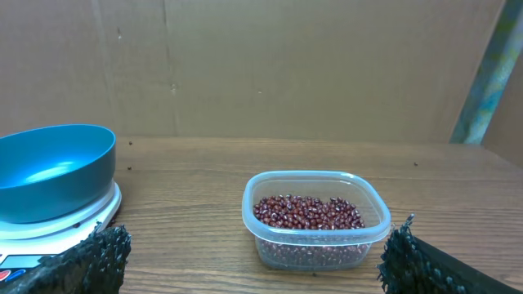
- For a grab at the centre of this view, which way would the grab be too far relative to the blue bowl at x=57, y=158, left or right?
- Right
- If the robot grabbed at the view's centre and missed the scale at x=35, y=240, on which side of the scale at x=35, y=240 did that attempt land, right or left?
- Right
